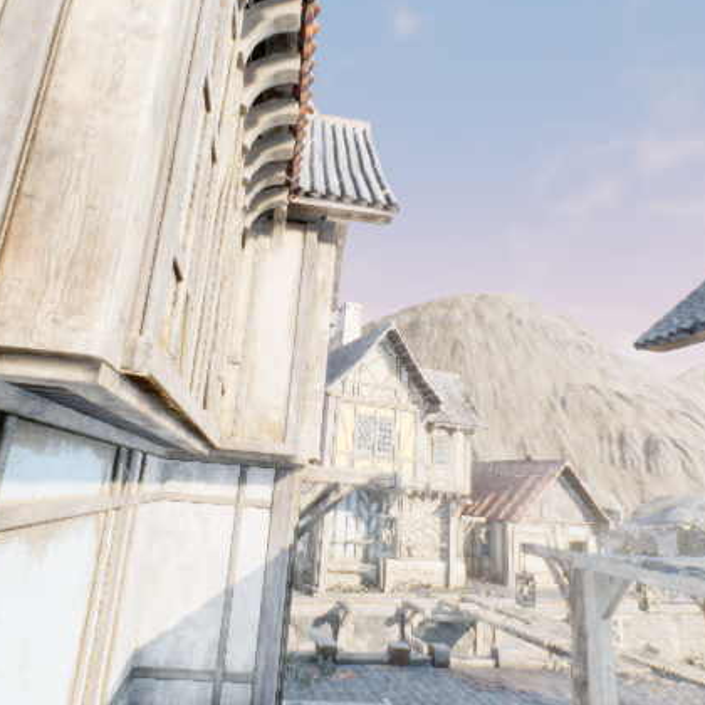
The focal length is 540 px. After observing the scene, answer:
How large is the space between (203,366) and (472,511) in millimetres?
27775

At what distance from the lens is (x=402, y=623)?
19488mm

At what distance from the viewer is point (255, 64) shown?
4.03 meters

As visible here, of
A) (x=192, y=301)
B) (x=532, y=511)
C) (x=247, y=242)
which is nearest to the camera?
(x=192, y=301)

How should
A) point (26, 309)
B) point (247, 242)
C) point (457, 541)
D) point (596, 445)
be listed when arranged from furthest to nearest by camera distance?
point (596, 445), point (457, 541), point (247, 242), point (26, 309)

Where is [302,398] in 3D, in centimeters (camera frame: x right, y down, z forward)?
(-60, 52, 629)

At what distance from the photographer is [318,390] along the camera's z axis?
20.8 feet

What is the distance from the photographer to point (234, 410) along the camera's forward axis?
19.8ft

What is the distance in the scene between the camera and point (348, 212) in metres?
6.49

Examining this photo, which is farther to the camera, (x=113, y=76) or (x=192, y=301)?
(x=192, y=301)

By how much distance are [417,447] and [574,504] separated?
1221 centimetres

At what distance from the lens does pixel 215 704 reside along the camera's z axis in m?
5.84

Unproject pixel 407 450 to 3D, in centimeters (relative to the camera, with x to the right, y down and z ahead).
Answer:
(203, 372, 2099)

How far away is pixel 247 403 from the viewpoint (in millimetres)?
6070

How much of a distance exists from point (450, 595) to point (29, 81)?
73.9ft

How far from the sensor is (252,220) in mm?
6030

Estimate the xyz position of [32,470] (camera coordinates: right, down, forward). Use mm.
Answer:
(-1519, 554, 2494)

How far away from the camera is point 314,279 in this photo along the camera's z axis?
6655mm

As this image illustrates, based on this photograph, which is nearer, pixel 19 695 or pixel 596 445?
pixel 19 695

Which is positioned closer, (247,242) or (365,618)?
(247,242)

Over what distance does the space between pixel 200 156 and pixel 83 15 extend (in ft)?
2.73

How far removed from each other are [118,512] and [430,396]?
1779 centimetres

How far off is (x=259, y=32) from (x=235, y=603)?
5.67m
